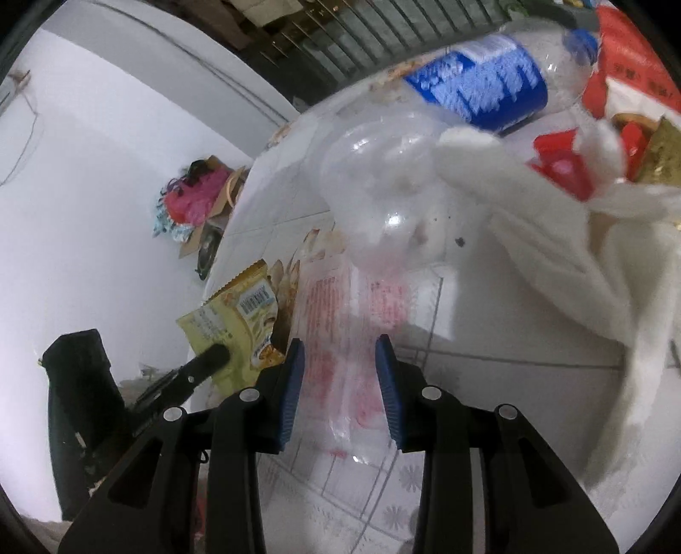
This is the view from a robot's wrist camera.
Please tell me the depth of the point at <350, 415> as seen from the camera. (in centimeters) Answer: ~12.5 centimeters
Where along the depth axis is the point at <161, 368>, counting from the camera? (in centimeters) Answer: ~124.3 centimeters
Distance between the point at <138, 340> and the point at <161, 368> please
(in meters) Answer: ~0.226 meters
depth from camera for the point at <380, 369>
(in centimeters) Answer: ~10.2 centimeters
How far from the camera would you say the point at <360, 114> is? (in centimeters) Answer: ~25.3 centimeters
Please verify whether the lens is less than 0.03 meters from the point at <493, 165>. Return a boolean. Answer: false
